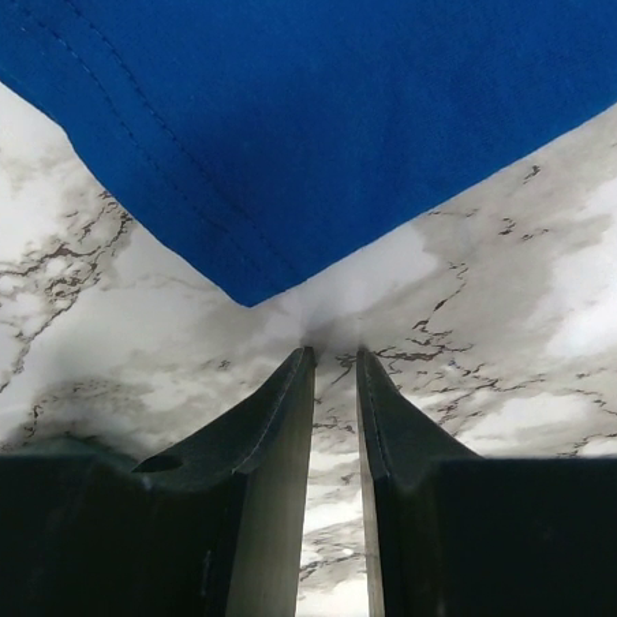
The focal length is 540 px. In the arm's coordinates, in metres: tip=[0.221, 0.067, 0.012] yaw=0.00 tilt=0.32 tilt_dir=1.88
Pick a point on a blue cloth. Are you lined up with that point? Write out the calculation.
Blue cloth: pixel (270, 111)
Going straight down, the gripper lands at: (332, 357)
Error right in the picture ~ -0.010 m
Error up in the picture ~ 0.070 m
Picture right, in the arm's axes = (cos(yaw), sin(yaw)) = (cos(0.00), sin(0.00)) = (1.000, 0.000)
Picture up, in the arm's axes = (-sin(yaw), cos(yaw)) = (0.000, 1.000)
Move = error right * picture right + error up * picture up = -0.010 * (1.000, 0.000) + 0.070 * (0.000, 1.000) = (-0.010, 0.070) m
New position = tip + move = (0.221, 0.067) + (-0.010, 0.070) = (0.211, 0.137) m
Length of the move = sqrt((-0.010)**2 + 0.070**2) = 0.071 m
Lined up (within 0.02 m)? 0.071 >= 0.02, so no
